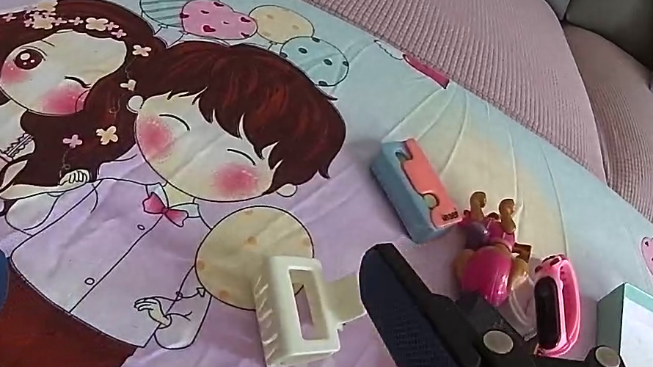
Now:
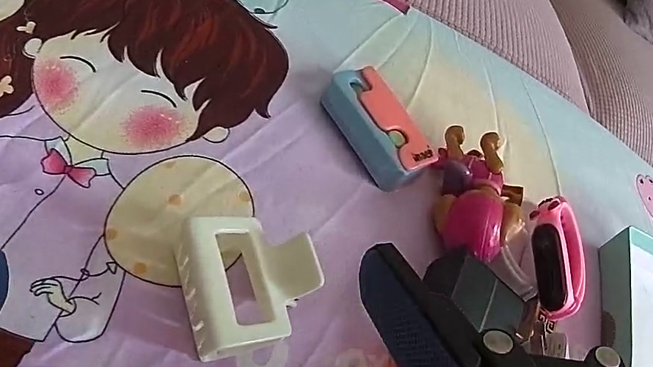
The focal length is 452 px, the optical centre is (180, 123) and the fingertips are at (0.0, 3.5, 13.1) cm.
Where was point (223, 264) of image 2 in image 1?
[292, 290]
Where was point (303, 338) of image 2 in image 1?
[346, 357]
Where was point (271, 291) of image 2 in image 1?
[327, 315]
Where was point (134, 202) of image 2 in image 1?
[219, 241]
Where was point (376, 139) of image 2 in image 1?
[413, 201]
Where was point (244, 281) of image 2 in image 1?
[305, 308]
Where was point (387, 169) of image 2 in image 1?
[420, 227]
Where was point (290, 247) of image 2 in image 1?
[342, 283]
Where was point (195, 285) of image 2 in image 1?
[270, 307]
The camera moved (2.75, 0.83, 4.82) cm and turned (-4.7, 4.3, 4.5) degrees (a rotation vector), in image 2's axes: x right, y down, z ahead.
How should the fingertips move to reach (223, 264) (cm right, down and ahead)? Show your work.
Match in image 1: (292, 290)
Lens distortion: too large to triangulate
Depth by eye ≈ 18.2 cm
Right of the camera ≈ 1.8 cm
Down from the camera ≈ 5.9 cm
Offset = (right, down, depth) − fingertips = (1.8, 5.9, 18.2) − (0.0, 3.5, 13.1) = (1.8, 2.4, 5.1) cm
Would the fingertips close on that exact spot? no
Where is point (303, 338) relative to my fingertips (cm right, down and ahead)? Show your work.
Match in image 1: (346, 357)
Lens distortion: too large to triangulate
Depth by eye ≈ 16.5 cm
Right of the camera ≈ 5.0 cm
Down from the camera ≈ 8.8 cm
Offset = (right, down, depth) − fingertips = (5.0, 8.8, 16.5) − (0.0, 3.5, 13.1) = (5.0, 5.3, 3.4) cm
Would the fingertips close on that exact spot? no
